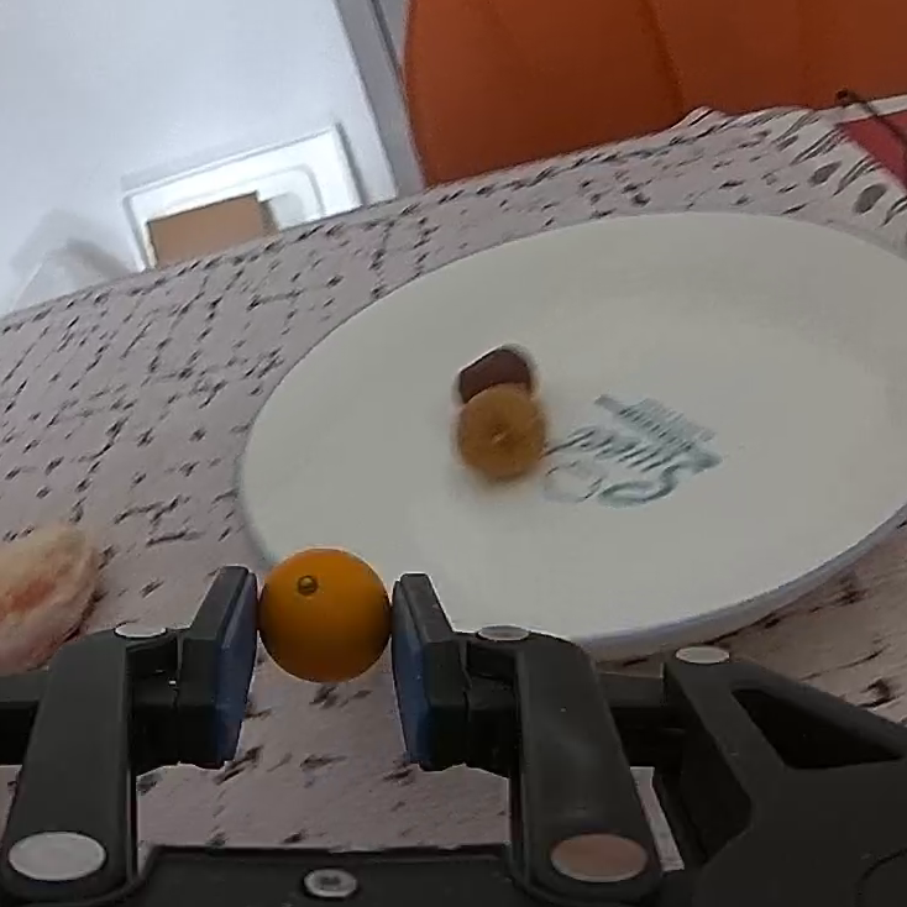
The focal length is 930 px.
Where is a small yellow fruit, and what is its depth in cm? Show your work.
Location: (328, 612)
Endpoints: (324, 549), (324, 682)
Apparent span = 682 - 549 = 133 px
Physical span: about 1.9 cm
Depth = focal length * physical span / apparent span = 930 * 1.9 / 133 = 13.3 cm
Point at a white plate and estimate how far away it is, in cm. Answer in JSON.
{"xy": [753, 394], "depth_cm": 25.8}
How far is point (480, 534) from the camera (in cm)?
25.3
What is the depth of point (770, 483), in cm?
22.5
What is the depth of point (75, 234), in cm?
188.8
